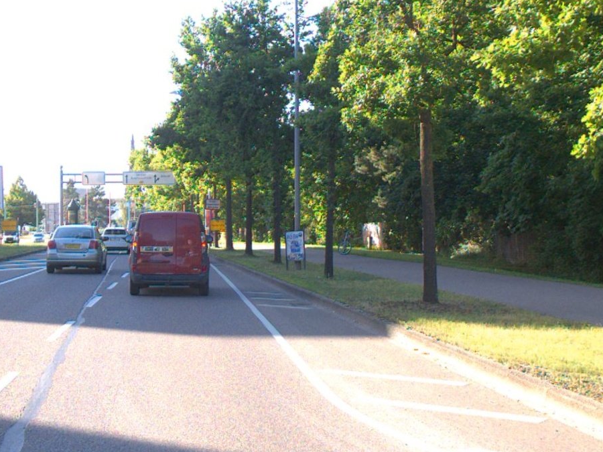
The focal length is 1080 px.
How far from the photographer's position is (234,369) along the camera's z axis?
11639 millimetres

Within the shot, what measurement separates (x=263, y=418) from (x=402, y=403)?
145cm

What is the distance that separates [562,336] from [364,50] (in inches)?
258

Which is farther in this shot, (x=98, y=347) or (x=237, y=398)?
(x=98, y=347)

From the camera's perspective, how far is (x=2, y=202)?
49963 millimetres

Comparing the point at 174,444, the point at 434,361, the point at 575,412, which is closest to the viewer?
the point at 174,444

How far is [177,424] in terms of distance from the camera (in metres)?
8.45

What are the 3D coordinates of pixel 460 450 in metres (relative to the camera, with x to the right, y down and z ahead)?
(1.11, 1.50, 7.74)

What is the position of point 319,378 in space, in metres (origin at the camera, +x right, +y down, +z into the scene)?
(0.18, 1.49, 11.15)

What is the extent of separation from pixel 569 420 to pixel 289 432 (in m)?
2.41

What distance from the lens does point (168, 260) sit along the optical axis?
892 inches

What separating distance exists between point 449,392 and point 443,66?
7.86 m

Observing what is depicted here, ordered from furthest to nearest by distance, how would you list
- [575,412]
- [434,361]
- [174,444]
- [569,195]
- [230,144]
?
1. [230,144]
2. [569,195]
3. [434,361]
4. [575,412]
5. [174,444]

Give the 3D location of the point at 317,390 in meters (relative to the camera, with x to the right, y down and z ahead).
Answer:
(0.15, 1.48, 10.35)

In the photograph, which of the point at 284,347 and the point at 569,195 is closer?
the point at 284,347

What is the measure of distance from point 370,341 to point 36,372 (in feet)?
17.3

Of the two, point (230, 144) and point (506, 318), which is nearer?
point (506, 318)

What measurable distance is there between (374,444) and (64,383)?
389 centimetres

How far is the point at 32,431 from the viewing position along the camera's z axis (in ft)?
25.9

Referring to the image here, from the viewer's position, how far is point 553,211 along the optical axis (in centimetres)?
3087

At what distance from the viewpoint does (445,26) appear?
16.5 metres

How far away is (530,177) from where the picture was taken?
2973cm

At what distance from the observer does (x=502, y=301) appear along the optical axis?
2016cm
